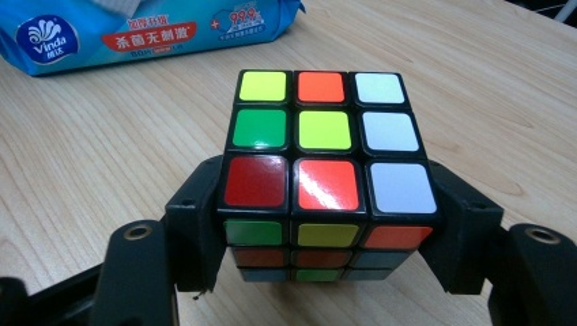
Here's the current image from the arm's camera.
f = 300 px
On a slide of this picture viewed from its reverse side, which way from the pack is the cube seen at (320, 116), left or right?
left
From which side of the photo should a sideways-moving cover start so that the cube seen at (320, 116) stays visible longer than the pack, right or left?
left
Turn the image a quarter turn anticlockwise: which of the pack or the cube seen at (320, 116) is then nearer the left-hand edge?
the pack
